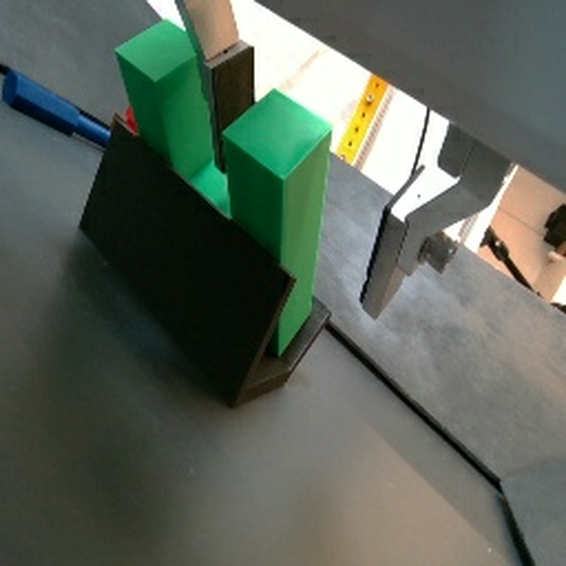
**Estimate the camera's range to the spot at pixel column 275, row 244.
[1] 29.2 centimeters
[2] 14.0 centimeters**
2

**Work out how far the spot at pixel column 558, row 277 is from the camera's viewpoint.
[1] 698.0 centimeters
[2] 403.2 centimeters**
2

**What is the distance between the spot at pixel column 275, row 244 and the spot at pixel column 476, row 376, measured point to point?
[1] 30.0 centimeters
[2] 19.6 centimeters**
1

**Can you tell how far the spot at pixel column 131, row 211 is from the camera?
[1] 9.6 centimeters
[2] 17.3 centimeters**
2

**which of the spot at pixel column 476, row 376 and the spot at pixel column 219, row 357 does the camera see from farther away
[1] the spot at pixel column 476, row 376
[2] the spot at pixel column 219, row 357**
1

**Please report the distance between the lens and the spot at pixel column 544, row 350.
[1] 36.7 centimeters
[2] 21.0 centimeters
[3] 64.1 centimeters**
1

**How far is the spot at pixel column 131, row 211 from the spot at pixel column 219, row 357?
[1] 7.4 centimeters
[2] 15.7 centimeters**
1

